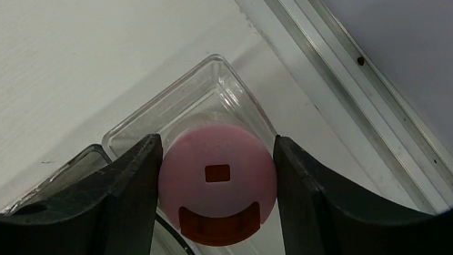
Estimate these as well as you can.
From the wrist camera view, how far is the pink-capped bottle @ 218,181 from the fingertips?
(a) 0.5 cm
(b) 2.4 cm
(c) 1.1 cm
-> b
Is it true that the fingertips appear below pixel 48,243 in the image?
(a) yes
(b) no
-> b
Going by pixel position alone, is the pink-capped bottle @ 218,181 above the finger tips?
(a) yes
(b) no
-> b
